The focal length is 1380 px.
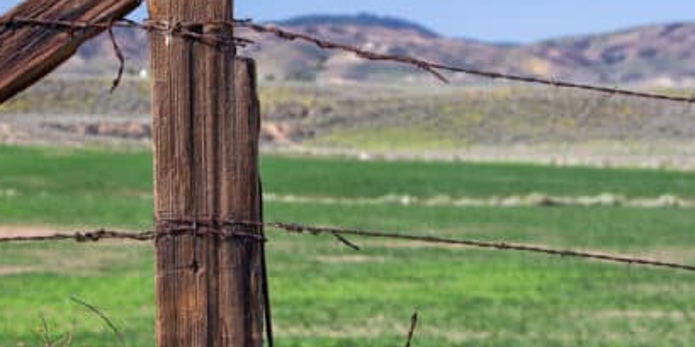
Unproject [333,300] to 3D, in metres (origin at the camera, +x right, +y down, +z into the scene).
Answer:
(-0.20, 1.82, 19.89)

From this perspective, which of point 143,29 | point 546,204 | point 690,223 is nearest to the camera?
point 143,29

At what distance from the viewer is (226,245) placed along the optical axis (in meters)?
3.06

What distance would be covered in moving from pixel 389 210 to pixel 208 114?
37008 millimetres

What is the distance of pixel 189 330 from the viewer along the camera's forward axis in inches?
121

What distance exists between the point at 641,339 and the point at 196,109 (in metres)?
14.2

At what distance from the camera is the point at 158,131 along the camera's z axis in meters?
3.08

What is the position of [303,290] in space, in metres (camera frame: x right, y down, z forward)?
(-0.68, 1.79, 21.21)

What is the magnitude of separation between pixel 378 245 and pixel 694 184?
1125 inches

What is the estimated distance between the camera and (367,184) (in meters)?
52.0

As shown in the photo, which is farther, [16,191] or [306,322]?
[16,191]

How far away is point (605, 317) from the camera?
18806 millimetres

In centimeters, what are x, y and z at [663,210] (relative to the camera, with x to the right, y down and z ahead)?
(927, 109, 4195)

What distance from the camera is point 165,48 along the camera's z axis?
3087mm

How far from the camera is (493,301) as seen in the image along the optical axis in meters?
20.3

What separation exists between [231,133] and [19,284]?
1886 cm

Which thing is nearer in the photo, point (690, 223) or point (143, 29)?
point (143, 29)

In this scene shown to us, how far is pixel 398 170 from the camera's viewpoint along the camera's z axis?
61.9 meters

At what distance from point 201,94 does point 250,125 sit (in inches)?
5.2

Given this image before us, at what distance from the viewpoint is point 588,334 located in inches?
669

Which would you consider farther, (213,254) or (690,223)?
(690,223)

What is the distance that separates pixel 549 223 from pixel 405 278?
13.5m

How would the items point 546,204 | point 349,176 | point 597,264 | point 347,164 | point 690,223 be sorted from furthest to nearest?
point 347,164
point 349,176
point 546,204
point 690,223
point 597,264
